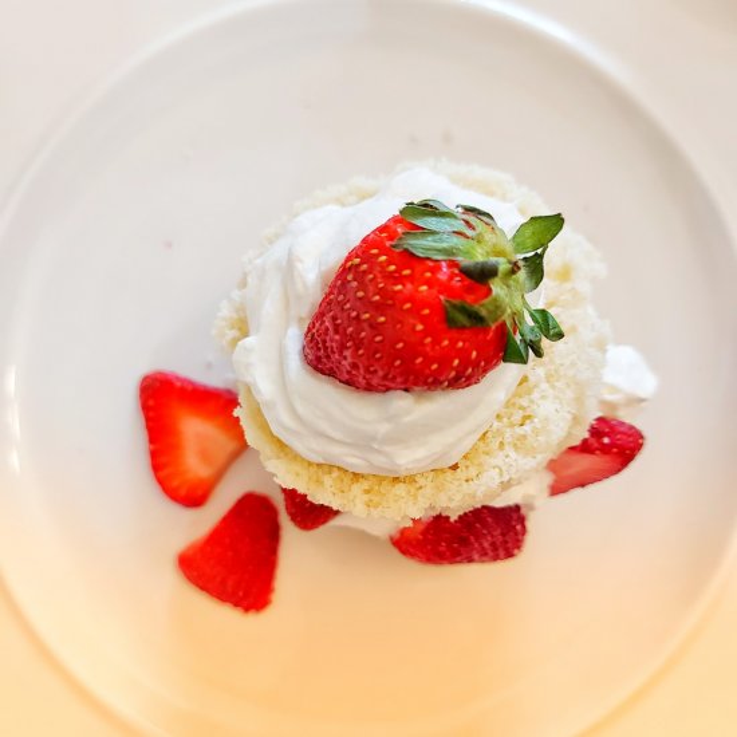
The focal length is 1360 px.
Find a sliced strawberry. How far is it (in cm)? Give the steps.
Pixel: (189, 434)
Endpoints: (176, 374), (204, 503)
Size in pixels = sqrt((204 - 176)^2 + (503 - 374)^2) = 132 px
Actual size: about 3.0 cm
Depth = focal length * actual size / size in pixels = 1360 * 3.0 / 132 = 30.9 cm
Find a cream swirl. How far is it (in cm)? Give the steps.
Pixel: (330, 401)
Endpoints: (322, 208), (386, 473)
Size in pixels = sqrt((386 - 322)^2 + (473 - 208)^2) = 273 px
Actual size: about 5.2 cm
Depth = focal length * actual size / size in pixels = 1360 * 5.2 / 273 = 25.9 cm
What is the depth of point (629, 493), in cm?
30.7
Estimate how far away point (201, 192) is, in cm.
32.1
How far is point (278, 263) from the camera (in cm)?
26.7
